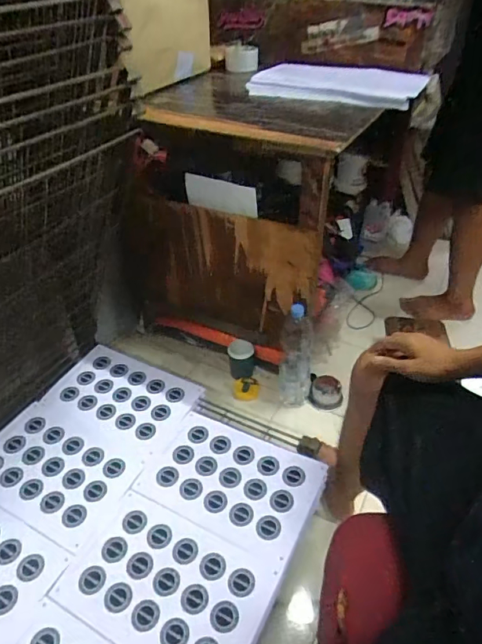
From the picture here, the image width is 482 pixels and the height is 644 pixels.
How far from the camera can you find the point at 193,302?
131.8cm

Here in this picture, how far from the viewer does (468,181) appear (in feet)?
5.303

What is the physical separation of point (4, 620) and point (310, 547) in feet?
1.958

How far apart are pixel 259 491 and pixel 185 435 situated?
20.7 cm

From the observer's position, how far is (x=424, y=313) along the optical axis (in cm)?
162.6

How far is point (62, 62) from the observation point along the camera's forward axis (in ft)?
1.920

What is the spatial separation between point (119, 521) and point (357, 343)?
0.932 m

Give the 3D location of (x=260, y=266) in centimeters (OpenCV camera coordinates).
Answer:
(5.1, -14.2, 116.2)

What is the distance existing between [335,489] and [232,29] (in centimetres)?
110.2

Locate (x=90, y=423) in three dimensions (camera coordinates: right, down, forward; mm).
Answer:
(-332, 224, 1009)

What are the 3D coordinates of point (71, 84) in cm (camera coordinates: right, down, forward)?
(-21.6, -30.3, 58.6)

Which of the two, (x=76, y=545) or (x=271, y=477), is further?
(x=271, y=477)

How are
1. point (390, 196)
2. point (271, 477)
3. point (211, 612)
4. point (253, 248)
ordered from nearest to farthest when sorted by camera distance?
point (211, 612)
point (271, 477)
point (253, 248)
point (390, 196)

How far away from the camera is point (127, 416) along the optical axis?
102.8 centimetres

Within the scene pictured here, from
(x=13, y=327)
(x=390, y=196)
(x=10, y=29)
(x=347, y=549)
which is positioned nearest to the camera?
(x=10, y=29)

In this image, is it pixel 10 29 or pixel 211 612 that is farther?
pixel 211 612

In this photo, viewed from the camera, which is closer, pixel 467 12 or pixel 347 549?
pixel 347 549

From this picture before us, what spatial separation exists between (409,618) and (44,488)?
0.693 meters

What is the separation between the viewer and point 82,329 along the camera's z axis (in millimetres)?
1133

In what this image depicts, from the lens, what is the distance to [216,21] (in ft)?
3.556

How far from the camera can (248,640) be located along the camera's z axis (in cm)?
68.7

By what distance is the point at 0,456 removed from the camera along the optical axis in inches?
37.26

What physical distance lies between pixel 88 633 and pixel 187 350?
2.858 ft
